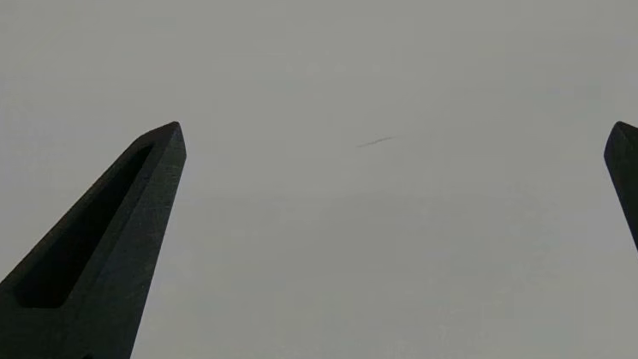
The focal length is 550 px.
- distance camera to pixel (118, 72): 358 mm
- front-most of pixel (558, 278), pixel (582, 66): Pixel (558, 278)
- range pixel (582, 66) to pixel (195, 141): 252 mm
- pixel (227, 99) z-depth: 338 mm
- Distance (pixel (485, 230), pixel (118, 72)): 246 mm
- estimated 3D distance, pixel (227, 99) to pixel (558, 278): 210 mm
